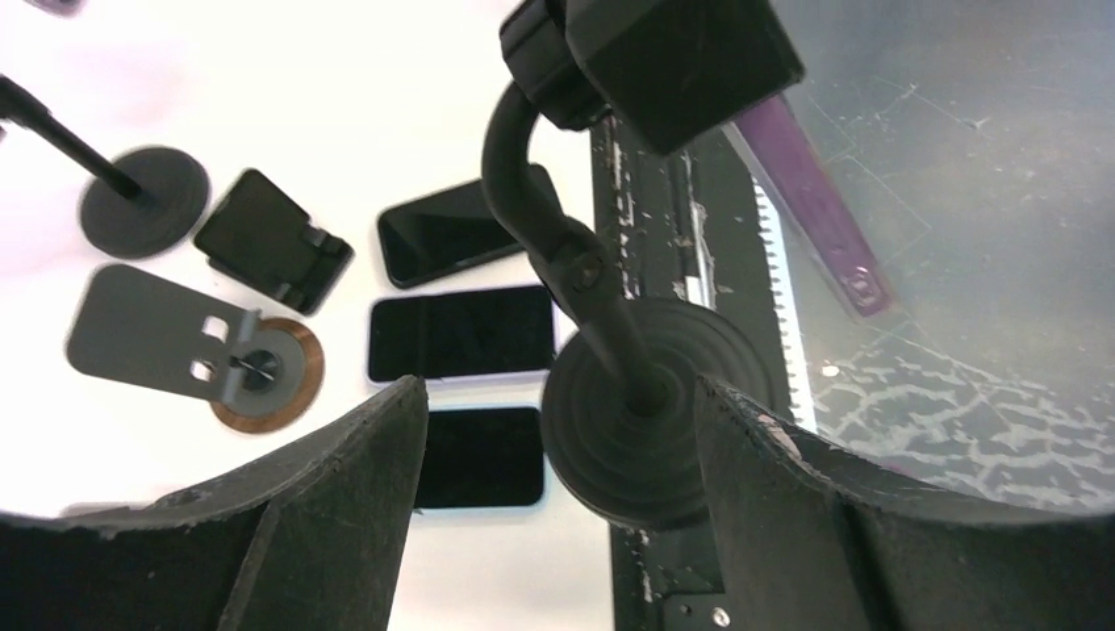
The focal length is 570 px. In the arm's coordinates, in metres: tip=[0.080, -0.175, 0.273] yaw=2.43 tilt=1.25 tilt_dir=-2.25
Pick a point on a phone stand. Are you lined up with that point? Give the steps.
Phone stand: pixel (161, 338)
Where the gripper would land if it went straight down: (601, 479)
Error right in the picture ≈ -0.265 m
Error up in the picture ≈ 0.081 m
Picture right, in the arm's axes = (cos(yaw), sin(yaw)) = (cos(2.43), sin(2.43)) = (-0.757, 0.653)
Picture up, in the arm's axes = (-sin(yaw), cos(yaw)) = (-0.653, -0.757)
Move = error right · picture right + error up · picture up = -0.265 · (-0.757, 0.653) + 0.081 · (-0.653, -0.757) = (0.148, -0.234) m
New position = tip + move = (0.080, -0.175) + (0.148, -0.234) = (0.228, -0.409) m
Distance to move = √(0.148² + (-0.234)²) = 0.277 m
Lined up (within 0.02 m)? 0.277 ≥ 0.02, so no
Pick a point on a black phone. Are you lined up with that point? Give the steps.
Black phone: pixel (470, 334)
Where the gripper would land if it went straight down: (601, 479)
Error right in the picture ≈ -0.096 m
Error up in the picture ≈ 0.108 m
Picture right, in the arm's axes = (cos(yaw), sin(yaw)) = (cos(2.43), sin(2.43)) = (-0.757, 0.653)
Picture up, in the arm's axes = (-sin(yaw), cos(yaw)) = (-0.653, -0.757)
Move = error right · picture right + error up · picture up = -0.096 · (-0.757, 0.653) + 0.108 · (-0.653, -0.757) = (0.002, -0.144) m
New position = tip + move = (0.080, -0.175) + (0.002, -0.144) = (0.082, -0.319) m
Distance to move = √(0.002² + (-0.144)²) = 0.144 m
Lined up (within 0.02 m)? 0.144 ≥ 0.02, so no
